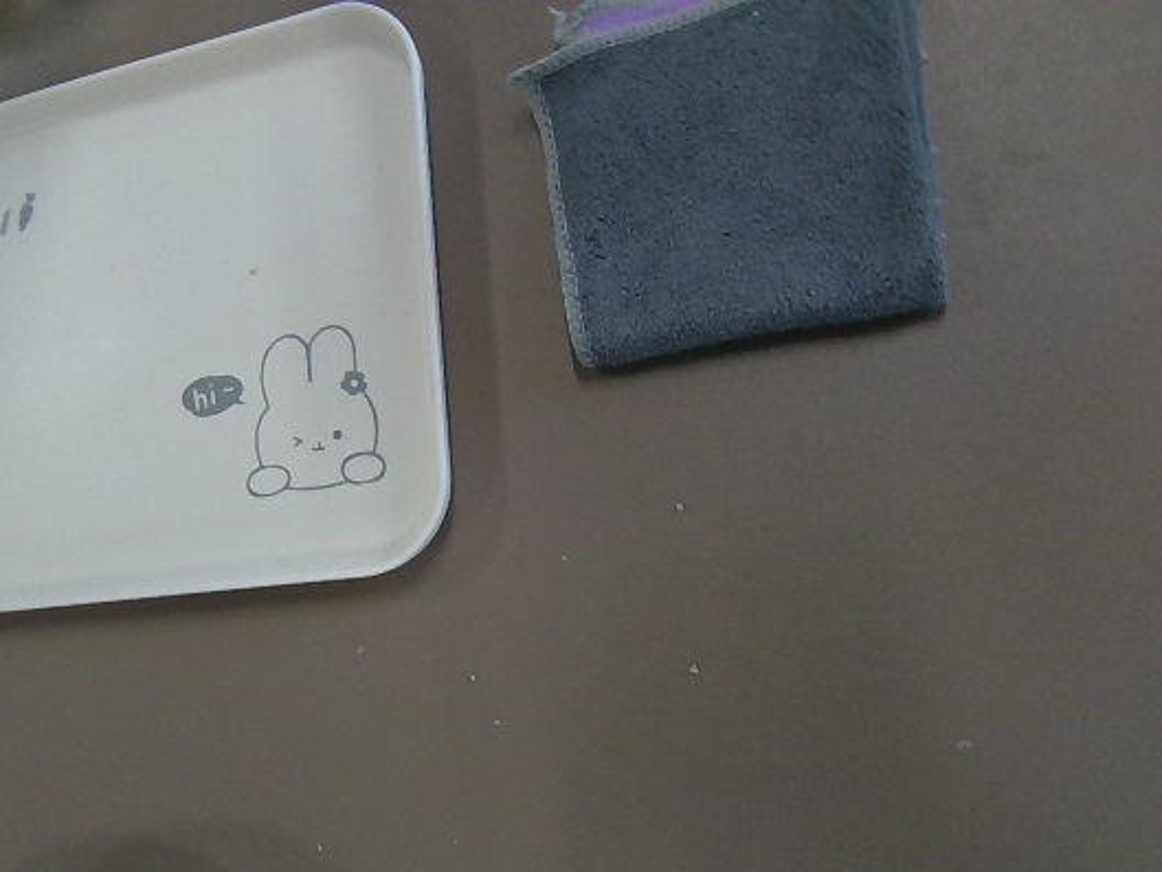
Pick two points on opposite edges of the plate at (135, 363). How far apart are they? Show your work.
Real size ≈ 22.7 cm
Edges: (98, 76), (149, 596)
Size in pixels = sqrt((149 - 98)^2 + (596 - 76)^2) = 522 px
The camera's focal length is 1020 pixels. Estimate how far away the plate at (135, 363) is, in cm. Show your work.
Distance = focal length * real size / size in pixels = 1020 * 22.7 / 522 = 44.4 cm
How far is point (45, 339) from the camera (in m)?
0.439
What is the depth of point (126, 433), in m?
0.421
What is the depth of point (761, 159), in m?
0.338
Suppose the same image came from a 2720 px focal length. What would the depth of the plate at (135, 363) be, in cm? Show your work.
Distance = focal length * real size / size in pixels = 2720 * 22.7 / 522 = 118.3 cm
